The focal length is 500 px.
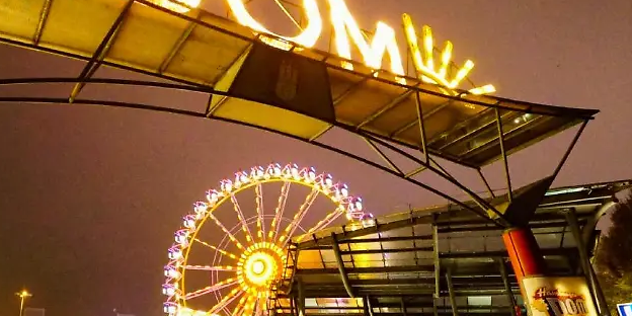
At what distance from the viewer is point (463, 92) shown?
900 cm

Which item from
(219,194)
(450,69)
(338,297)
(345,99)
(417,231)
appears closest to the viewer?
(345,99)

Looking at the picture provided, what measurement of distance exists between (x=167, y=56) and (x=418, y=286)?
17.8 metres

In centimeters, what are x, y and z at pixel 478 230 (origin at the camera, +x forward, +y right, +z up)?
(1630, 452, -224)

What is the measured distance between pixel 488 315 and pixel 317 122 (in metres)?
21.1

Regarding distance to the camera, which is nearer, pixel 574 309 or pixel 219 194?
pixel 574 309

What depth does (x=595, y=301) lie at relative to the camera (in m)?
10.00

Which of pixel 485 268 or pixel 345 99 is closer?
pixel 345 99

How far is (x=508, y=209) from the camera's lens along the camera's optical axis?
1003 cm

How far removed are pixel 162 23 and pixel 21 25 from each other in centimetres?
177

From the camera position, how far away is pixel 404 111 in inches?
370

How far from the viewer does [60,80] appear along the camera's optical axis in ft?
18.6

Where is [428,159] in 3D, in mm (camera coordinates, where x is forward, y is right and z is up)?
(9087, 1724, -66)

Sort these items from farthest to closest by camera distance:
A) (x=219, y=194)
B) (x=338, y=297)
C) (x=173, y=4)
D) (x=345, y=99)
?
(x=219, y=194), (x=338, y=297), (x=345, y=99), (x=173, y=4)

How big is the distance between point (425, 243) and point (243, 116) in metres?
12.5

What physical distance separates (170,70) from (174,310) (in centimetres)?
1896

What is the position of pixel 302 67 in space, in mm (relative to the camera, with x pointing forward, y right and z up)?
(7159, -289, 1230)

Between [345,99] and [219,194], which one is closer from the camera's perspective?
[345,99]

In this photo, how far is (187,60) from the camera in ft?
23.0

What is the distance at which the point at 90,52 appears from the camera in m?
6.40

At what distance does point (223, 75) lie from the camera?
744 cm

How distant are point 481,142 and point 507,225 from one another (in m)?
1.65

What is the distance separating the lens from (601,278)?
29661 millimetres
